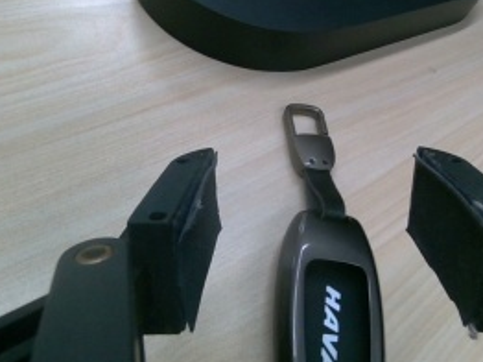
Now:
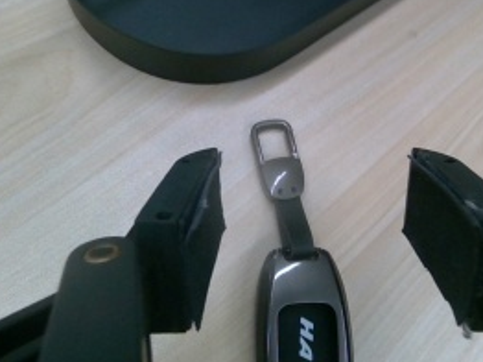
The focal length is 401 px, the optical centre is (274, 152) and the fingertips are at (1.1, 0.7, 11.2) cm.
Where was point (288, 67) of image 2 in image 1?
[320, 71]
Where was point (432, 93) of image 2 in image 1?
[452, 117]
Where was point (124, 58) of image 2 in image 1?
[172, 30]
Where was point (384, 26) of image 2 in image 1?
[406, 59]
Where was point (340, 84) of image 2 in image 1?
[368, 92]
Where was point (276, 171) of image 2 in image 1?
[309, 144]
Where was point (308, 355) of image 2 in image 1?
[334, 326]
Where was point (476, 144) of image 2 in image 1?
out of view
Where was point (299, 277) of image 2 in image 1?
[330, 237]
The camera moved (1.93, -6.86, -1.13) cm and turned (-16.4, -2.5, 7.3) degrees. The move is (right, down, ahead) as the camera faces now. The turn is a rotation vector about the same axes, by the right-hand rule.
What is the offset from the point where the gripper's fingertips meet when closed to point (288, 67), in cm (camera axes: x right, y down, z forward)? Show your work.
In image 1: (320, 71)
Lens distortion: small
With the camera's turn undone = (320, 71) rotated by (16.4, 2.5, -7.3) degrees = (324, -68)
Disparity in y = -68 - 67 = -135 px
Pixels from centre = -68 - 152 = -220 px
Depth = (focal length * move down - pixels from centre * move ahead) / disparity = (401 * (-6.86) - (-220) * (-1.13)) / (-135) = (-2750.86 - 248.6) / (-135) = -2999.46 / (-135) = 22.2 cm
Right of the camera = (x - centre x) * depth / focal length = (288 - 274) * 22.2 / 401 = 0.8 cm
Down from the camera = (y - centre y) * depth / focal length = (67 - 152) * 22.2 / 401 = -4.7 cm
From the fingertips = (right, down, depth) - fingertips = (0.8, -4.7, 22.2) - (1.1, 0.7, 11.2) = (-0.3, -5.4, 11.0) cm
Between the fingers? no
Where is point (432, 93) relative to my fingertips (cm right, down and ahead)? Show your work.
In image 1: (452, 117)
Lens distortion: small
With the camera's turn undone = (452, 117) rotated by (16.4, 2.5, -7.3) degrees = (474, -34)
Disparity in y = -34 - 93 = -127 px
Pixels from centre = -34 - 152 = -186 px
Depth = (focal length * move down - pixels from centre * move ahead) / disparity = (401 * (-6.86) - (-186) * (-1.13)) / (-127) = (-2750.86 - 210.18) / (-127) = -2961.04 / (-127) = 23.3 cm
Right of the camera = (x - centre x) * depth / focal length = (432 - 274) * 23.3 / 401 = 9.2 cm
Down from the camera = (y - centre y) * depth / focal length = (93 - 152) * 23.3 / 401 = -3.4 cm
From the fingertips = (right, down, depth) - fingertips = (9.2, -3.4, 23.3) - (1.1, 0.7, 11.2) = (8.1, -4.1, 12.1) cm
Between the fingers? no
